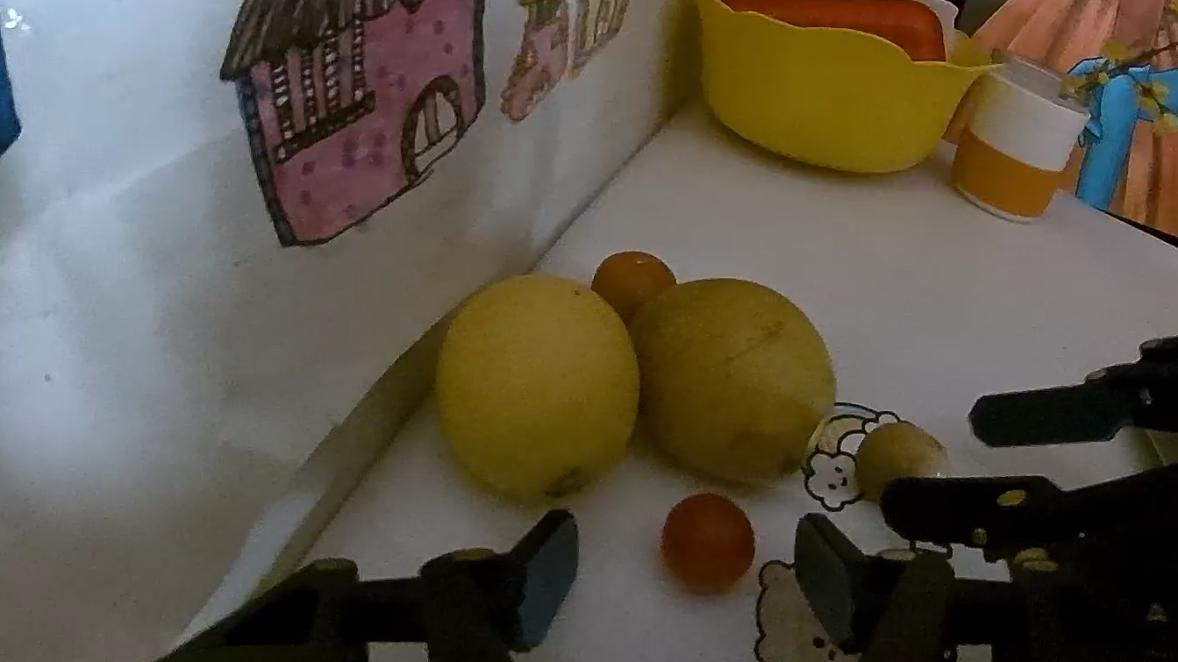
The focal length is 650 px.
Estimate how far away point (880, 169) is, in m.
0.390
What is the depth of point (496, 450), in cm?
15.2
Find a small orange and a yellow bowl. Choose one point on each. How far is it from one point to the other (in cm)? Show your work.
Small orange: at (706, 542), depth ≈ 15.9 cm
Yellow bowl: at (833, 98), depth ≈ 34.1 cm
Gap across the image ≈ 21.2 cm
Depth gap = 34.1 − 15.9 = 18.2 cm
Total distance = √(gap across the image² + depth gap²) = √(21.2² + 18.2²) = 27.9 cm
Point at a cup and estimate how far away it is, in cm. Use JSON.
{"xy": [1023, 131], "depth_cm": 37.0}
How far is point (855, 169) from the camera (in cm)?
38.7
